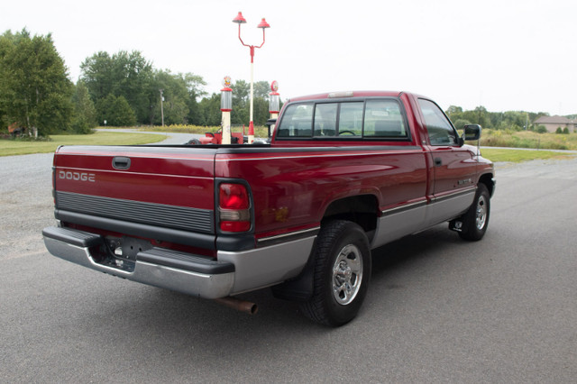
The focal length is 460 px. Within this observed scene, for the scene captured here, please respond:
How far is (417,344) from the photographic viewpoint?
326 cm

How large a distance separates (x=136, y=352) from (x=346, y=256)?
168cm

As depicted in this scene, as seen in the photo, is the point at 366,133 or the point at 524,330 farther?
the point at 366,133

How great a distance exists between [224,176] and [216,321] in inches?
59.8

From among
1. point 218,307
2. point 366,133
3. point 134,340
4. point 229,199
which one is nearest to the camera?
point 229,199

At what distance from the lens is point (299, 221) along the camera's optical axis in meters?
3.11

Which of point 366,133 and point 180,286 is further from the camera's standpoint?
point 366,133

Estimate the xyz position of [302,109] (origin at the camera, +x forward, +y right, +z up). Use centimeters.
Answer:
(553, 17, 99)

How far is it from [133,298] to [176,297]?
37 cm

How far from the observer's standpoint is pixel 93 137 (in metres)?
42.5

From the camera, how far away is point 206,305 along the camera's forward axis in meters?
4.03

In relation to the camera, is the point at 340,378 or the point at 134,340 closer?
the point at 340,378

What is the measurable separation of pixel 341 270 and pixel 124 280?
231 cm

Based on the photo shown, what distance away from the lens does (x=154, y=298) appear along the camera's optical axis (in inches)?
164

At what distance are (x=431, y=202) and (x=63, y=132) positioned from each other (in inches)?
2315

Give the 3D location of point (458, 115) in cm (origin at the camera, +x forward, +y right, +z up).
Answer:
(6894, 2542, 1140)

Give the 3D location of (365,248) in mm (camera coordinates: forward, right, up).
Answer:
(3771, 631, -461)

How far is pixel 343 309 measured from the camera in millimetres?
3543

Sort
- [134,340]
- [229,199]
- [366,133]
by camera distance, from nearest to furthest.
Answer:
[229,199]
[134,340]
[366,133]

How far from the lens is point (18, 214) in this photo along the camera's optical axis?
7.56 m

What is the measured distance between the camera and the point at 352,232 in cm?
361

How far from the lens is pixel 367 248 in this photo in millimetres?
3791

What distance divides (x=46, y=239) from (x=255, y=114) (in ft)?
247
